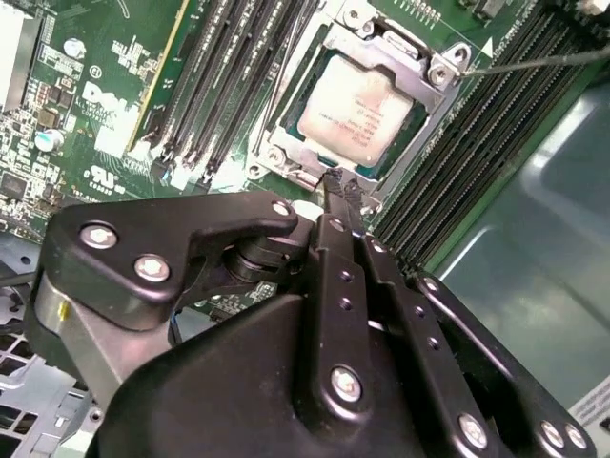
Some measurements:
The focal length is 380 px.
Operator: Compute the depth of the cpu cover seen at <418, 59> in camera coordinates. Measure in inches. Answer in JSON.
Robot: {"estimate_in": 6.6}
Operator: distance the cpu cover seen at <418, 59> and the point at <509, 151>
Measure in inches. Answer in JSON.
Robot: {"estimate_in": 2.6}
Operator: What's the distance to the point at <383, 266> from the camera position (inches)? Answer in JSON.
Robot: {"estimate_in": 4.5}
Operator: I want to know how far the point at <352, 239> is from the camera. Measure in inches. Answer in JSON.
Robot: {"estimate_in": 4.8}
